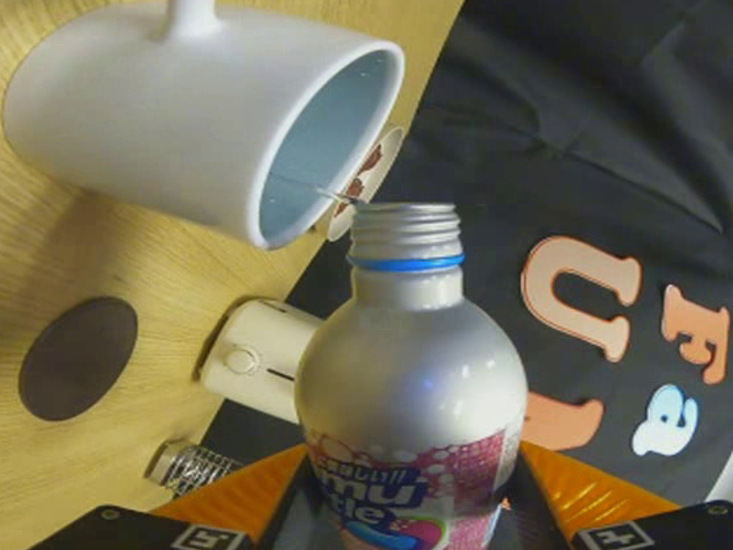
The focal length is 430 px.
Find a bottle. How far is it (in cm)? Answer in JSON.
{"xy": [411, 371], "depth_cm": 9.4}
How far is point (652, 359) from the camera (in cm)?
89.6
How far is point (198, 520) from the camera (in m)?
0.082
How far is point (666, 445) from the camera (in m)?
0.853
